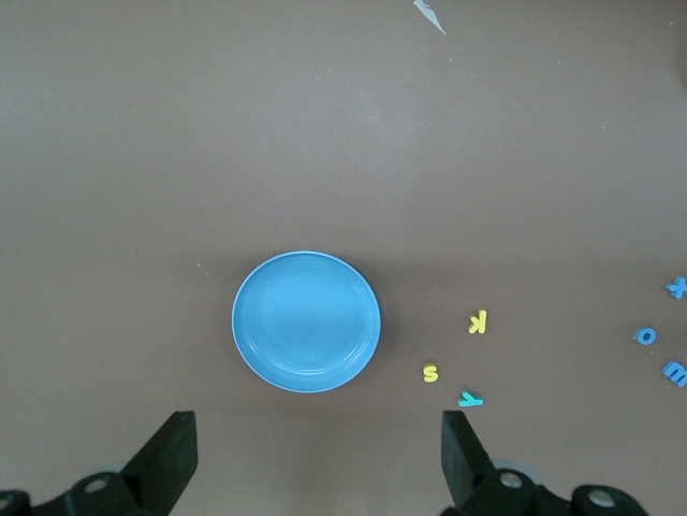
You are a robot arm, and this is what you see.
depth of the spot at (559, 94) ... 0.52 metres
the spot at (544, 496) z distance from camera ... 0.10 metres
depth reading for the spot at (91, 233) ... 0.56 metres
